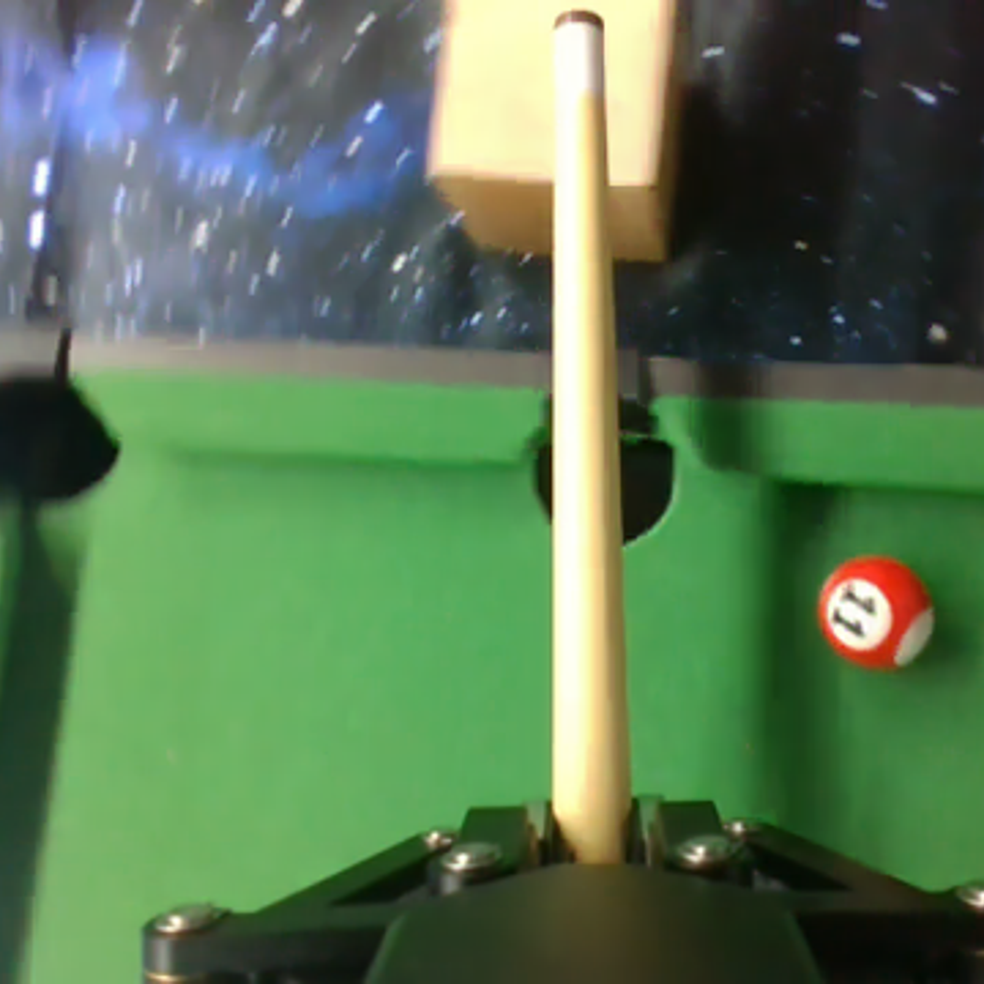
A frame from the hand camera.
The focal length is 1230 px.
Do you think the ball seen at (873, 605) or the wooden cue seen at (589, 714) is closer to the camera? The wooden cue sits closer.
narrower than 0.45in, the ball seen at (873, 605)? no
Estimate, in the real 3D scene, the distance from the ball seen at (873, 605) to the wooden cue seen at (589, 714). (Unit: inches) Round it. I'd say 5in.
